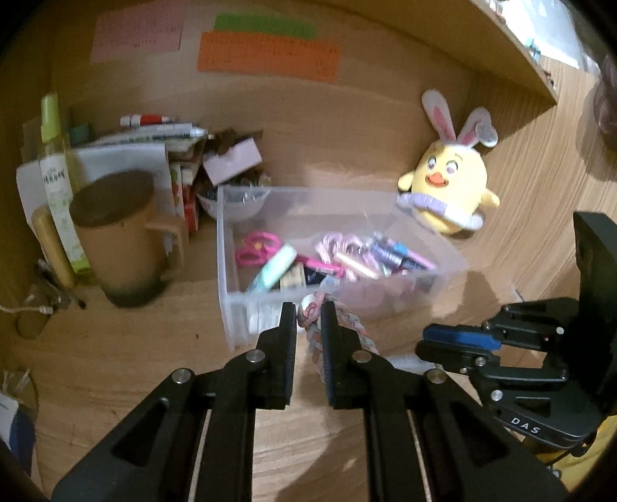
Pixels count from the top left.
What's the depth to the brown lidded mug @ (120, 238)? Roughly is fine. Spell it out. -> Fifteen centimetres
Find the distance between the mint-green tube @ (276, 265) and the camera. Roughly is fine. Spell it out. -> Twenty-two centimetres
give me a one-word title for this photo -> tidying
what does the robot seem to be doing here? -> putting a braided rope into or out of a clear bin
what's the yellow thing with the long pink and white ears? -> it's a plush chick toy wearing bunny ears.
